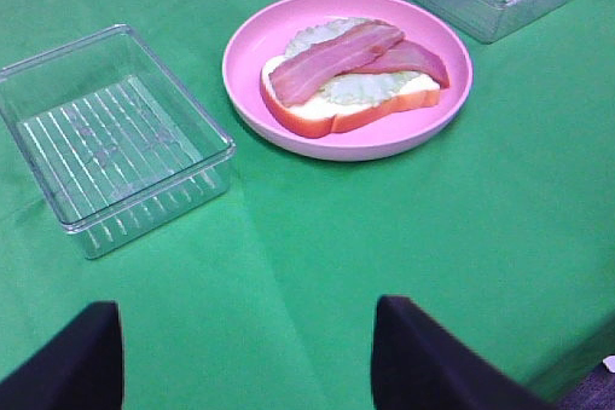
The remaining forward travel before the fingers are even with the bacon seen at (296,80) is 0.40 meters.
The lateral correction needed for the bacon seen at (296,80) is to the right.
